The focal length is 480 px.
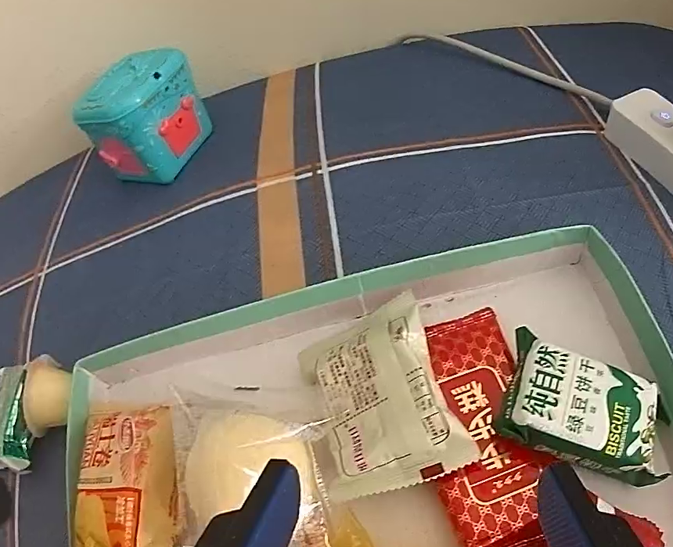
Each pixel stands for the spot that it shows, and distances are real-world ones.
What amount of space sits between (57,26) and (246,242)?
11.49 inches

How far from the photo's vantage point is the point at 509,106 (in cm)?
32.1

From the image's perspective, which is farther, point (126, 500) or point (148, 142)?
point (148, 142)

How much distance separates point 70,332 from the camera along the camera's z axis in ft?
0.957

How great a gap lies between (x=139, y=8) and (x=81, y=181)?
6.38 inches

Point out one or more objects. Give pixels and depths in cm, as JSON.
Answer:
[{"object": "box", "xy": [620, 318], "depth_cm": 20.4}]

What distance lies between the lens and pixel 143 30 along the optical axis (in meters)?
0.363

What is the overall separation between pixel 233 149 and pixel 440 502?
0.286 metres

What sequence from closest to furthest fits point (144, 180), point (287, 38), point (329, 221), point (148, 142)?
point (329, 221), point (148, 142), point (144, 180), point (287, 38)

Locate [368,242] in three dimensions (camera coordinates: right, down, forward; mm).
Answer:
(18, -17, 272)

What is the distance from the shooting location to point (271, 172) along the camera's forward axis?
32.3 centimetres

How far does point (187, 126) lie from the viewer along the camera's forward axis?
0.351m

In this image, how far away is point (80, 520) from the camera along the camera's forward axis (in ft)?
0.565

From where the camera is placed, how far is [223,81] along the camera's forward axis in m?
0.416

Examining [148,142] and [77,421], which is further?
[148,142]

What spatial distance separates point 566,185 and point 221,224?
0.218 m

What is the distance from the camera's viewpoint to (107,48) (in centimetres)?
36.7

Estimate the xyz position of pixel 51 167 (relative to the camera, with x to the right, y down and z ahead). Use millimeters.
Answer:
(-306, -121, 440)
